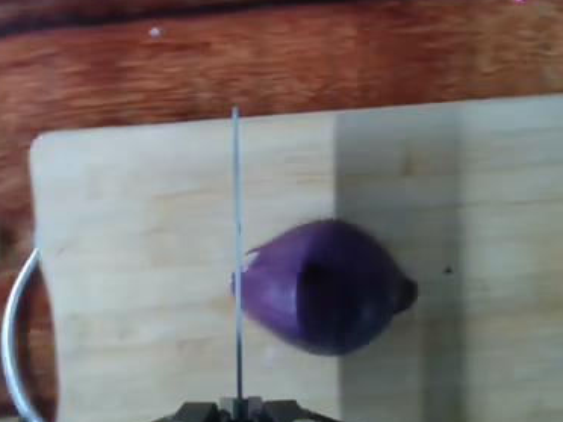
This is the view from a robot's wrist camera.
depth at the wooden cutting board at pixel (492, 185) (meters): 0.38
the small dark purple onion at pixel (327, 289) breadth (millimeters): 73
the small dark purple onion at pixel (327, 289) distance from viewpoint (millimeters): 347
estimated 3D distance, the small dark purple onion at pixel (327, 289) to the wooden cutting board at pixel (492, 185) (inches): 4
